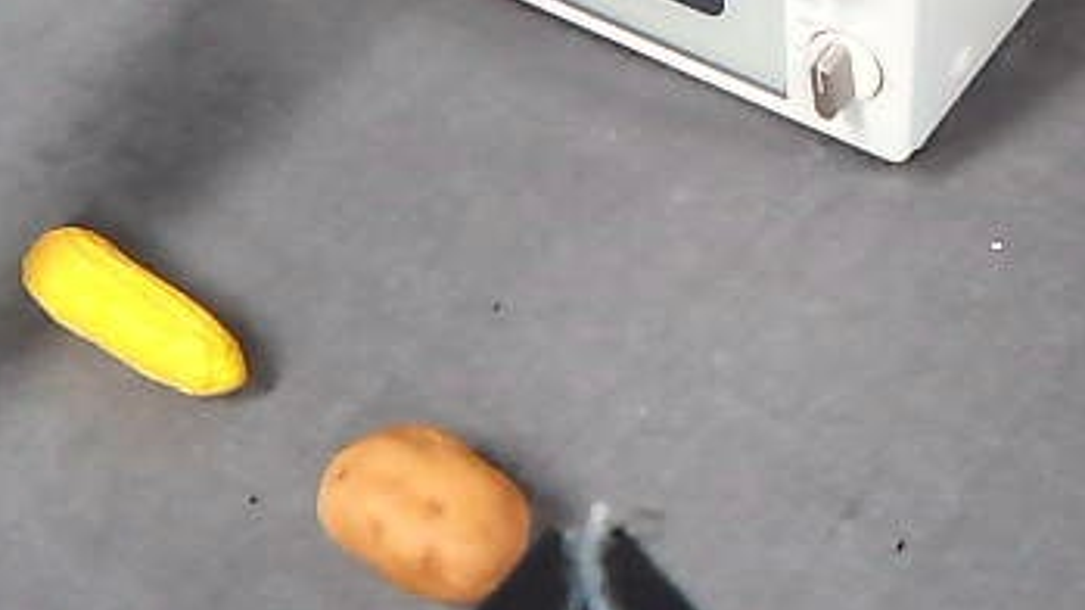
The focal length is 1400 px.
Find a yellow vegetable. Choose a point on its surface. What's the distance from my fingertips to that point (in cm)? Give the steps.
Where the fingertips would meet: pixel (589, 562), depth ≈ 13.4 cm
Yellow vegetable: pixel (85, 281), depth ≈ 65.4 cm
Ahead = object depth − fingertip depth = 65.4 − 13.4 = 52.0 cm
Right of the fingertips ≈ -23.5 cm
Down from the fingertips ≈ -3.0 cm
Total distance = √(ahead² + right² + down²) = √(52.0² + (-23.5)² + (-3.0)²) = 57.1 cm
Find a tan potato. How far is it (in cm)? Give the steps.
Position in the image: (411, 499)
Edge pixels: (377, 570), (473, 452)
Size in pixels = √((473 − 377)² + (570 − 452)²) = 152 px
Real size ≈ 5.9 cm
Distance from the camera = focal length × real size / size in pixels = 1400 × 5.9 / 152 = 54.3 cm
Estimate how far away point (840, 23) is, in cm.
59.4
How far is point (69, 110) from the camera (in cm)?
76.9
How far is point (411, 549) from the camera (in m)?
0.541
